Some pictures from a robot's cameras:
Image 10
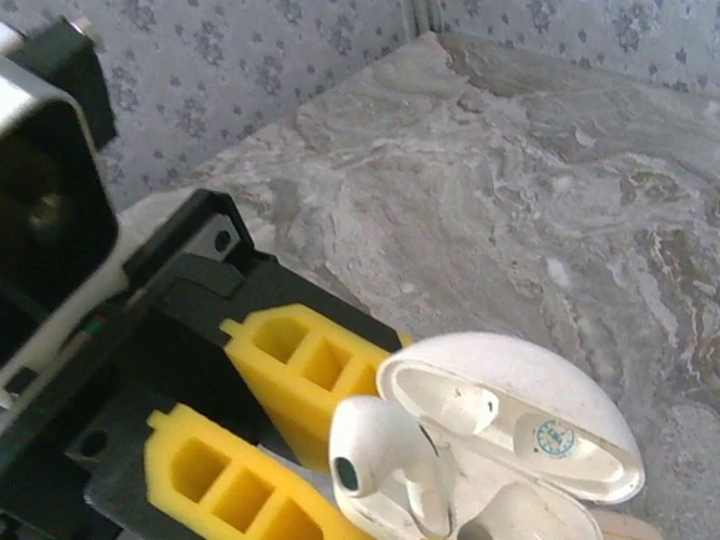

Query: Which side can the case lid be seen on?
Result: right
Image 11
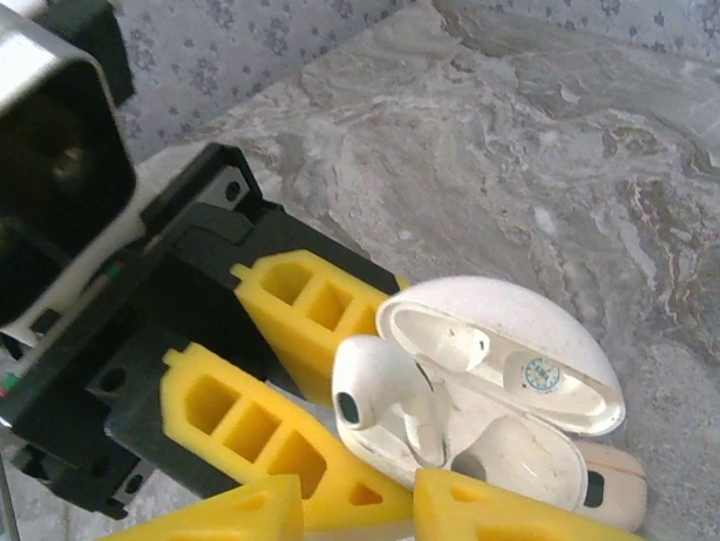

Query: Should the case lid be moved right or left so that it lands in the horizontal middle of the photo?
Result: left
